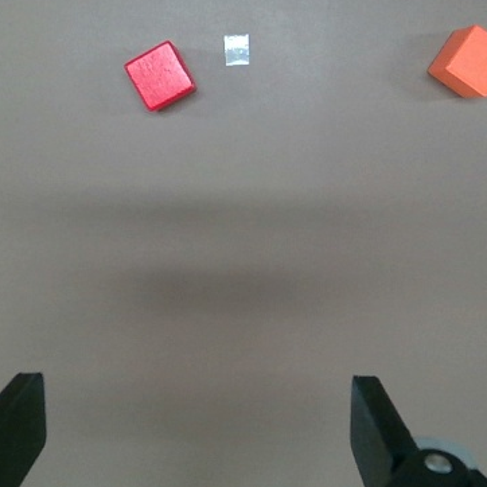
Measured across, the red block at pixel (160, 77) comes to 5 centimetres.
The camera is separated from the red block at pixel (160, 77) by 48 centimetres.
